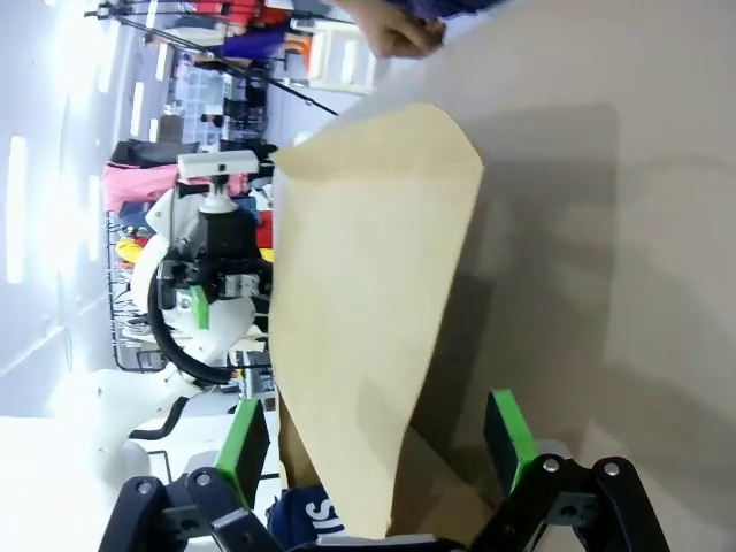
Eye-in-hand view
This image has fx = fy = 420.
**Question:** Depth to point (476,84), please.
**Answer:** 0.21 m.

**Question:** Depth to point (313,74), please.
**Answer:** 2.25 m.

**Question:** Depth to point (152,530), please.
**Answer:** 0.08 m.

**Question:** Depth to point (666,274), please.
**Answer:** 0.12 m.

